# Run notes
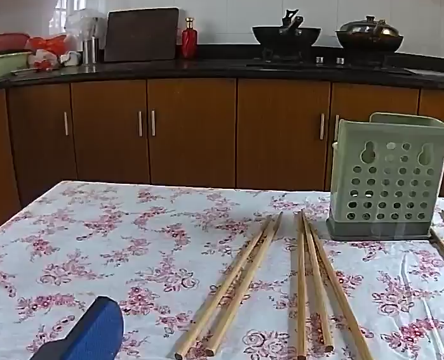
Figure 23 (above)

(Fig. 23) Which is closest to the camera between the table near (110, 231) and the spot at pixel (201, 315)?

Between the spot at pixel (201, 315) and the table near (110, 231), the nearer to the camera turns out to be the spot at pixel (201, 315).

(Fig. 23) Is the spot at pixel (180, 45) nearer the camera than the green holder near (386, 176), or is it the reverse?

From the camera's viewpoint, the closer of the spot at pixel (180, 45) and the green holder near (386, 176) is the green holder near (386, 176).

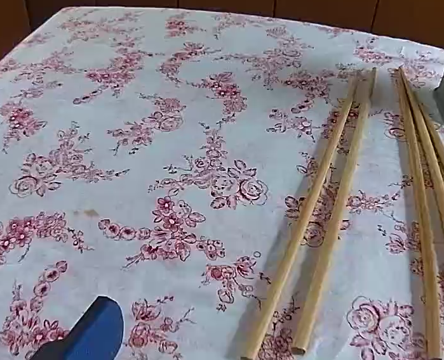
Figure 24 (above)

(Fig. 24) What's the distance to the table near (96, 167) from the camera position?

Relative to the camera, the table near (96, 167) sits at a depth of 24.2 cm.

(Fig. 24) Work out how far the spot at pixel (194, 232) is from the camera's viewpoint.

From the lens, the spot at pixel (194, 232) is about 20.9 cm away.

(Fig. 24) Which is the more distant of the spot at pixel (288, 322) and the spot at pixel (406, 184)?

Of the two, the spot at pixel (288, 322) and the spot at pixel (406, 184), the farther is the spot at pixel (406, 184).

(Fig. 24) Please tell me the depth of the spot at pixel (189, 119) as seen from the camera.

The z-distance from the camera to the spot at pixel (189, 119) is 27.7 cm.

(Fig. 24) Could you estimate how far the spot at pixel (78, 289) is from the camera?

The spot at pixel (78, 289) lies at roughly 18.4 cm from the camera.

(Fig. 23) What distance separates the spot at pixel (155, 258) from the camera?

The z-distance from the camera to the spot at pixel (155, 258) is 40.2 cm.

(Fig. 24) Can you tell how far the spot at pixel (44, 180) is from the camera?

The depth of the spot at pixel (44, 180) is 23.4 cm.

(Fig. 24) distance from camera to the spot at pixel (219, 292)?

The distance from the camera to the spot at pixel (219, 292) comes out to 18.4 cm.

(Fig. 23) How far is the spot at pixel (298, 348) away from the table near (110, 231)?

The real-world distance between the spot at pixel (298, 348) and the table near (110, 231) is approximately 28.3 cm.

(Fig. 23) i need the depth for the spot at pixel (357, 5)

Along the camera's viewing axis, the spot at pixel (357, 5) is 184.0 cm out.

